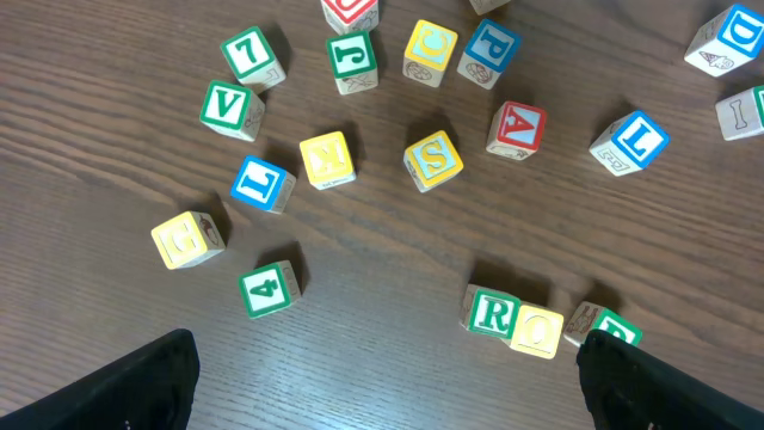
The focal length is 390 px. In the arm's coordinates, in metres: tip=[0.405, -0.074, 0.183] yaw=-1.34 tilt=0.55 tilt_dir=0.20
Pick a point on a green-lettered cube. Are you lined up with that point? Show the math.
Green-lettered cube: at (269, 286)
Where the gripper would land: (378, 285)
Gap right in the image ≈ -0.072 m
Gap up in the image ≈ 0.001 m
Image right, in the arm's axes = (cos(yaw), sin(yaw)) = (cos(-1.34), sin(-1.34)) = (0.229, -0.973)
Image up, in the arm's axes = (-sin(yaw), cos(yaw)) = (0.973, 0.229)
Move = gap right * image right + gap up * image up = -0.072 * (0.229, -0.973) + 0.001 * (0.973, 0.229) = (-0.016, 0.070) m
New position = tip + move = (0.405, -0.074) + (-0.016, 0.070) = (0.389, -0.004) m
Distance to move = sqrt((-0.016)^2 + 0.070^2) = 0.072 m
Lined up (within 0.02 m)? 0.072 >= 0.02, so no
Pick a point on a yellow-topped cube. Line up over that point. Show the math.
Yellow-topped cube: at (433, 163)
Where the gripper would land: (378, 285)
Gap right in the image ≈ 0.036 m
Gap up in the image ≈ 0.084 m
Image right, in the arm's axes = (cos(yaw), sin(yaw)) = (cos(-1.34), sin(-1.34)) = (0.229, -0.973)
Image up, in the arm's axes = (-sin(yaw), cos(yaw)) = (0.973, 0.229)
Move = gap right * image right + gap up * image up = 0.036 * (0.229, -0.973) + 0.084 * (0.973, 0.229) = (0.090, -0.016) m
New position = tip + move = (0.405, -0.074) + (0.090, -0.016) = (0.495, -0.090) m
Distance to move = sqrt(0.090^2 + (-0.016)^2) = 0.091 m
Already lined up (within 0.02 m)? 0.091 >= 0.02, so no
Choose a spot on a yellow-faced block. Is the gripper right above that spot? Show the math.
Yellow-faced block: at (540, 321)
Where the gripper would land: (378, 285)
Gap right in the image ≈ 0.105 m
Gap up in the image ≈ -0.020 m
Image right, in the arm's axes = (cos(yaw), sin(yaw)) = (cos(-1.34), sin(-1.34)) = (0.229, -0.973)
Image up, in the arm's axes = (-sin(yaw), cos(yaw)) = (0.973, 0.229)
Move = gap right * image right + gap up * image up = 0.105 * (0.229, -0.973) + (-0.020) * (0.973, 0.229) = (0.005, -0.107) m
New position = tip + move = (0.405, -0.074) + (0.005, -0.107) = (0.410, -0.181) m
Distance to move = sqrt(0.005^2 + (-0.107)^2) = 0.107 m
Lined up (within 0.02 m)? 0.107 >= 0.02, so no
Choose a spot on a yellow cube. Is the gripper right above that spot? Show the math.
Yellow cube: at (186, 238)
Where the gripper would land: (378, 285)
Gap right in the image ≈ -0.127 m
Gap up in the image ≈ 0.032 m
Image right, in the arm's axes = (cos(yaw), sin(yaw)) = (cos(-1.34), sin(-1.34)) = (0.229, -0.973)
Image up, in the arm's axes = (-sin(yaw), cos(yaw)) = (0.973, 0.229)
Move = gap right * image right + gap up * image up = -0.127 * (0.229, -0.973) + 0.032 * (0.973, 0.229) = (0.002, 0.131) m
New position = tip + move = (0.405, -0.074) + (0.002, 0.131) = (0.407, 0.057) m
Distance to move = sqrt(0.002^2 + 0.131^2) = 0.131 m
Lined up (within 0.02 m)? 0.131 >= 0.02, so no
